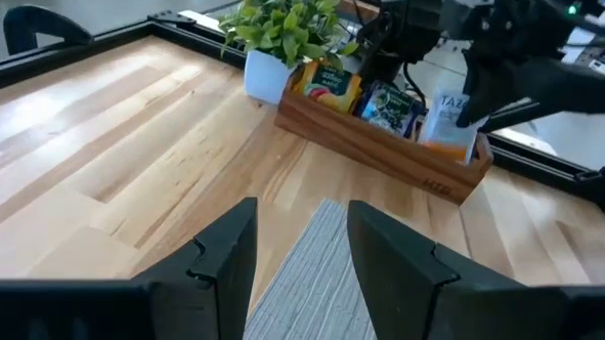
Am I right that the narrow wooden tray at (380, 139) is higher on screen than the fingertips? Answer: yes
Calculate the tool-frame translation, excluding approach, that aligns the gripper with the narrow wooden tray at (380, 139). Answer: right by 106 mm, down by 56 mm
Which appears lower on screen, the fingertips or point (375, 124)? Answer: the fingertips
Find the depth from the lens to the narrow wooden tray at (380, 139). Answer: 384 mm
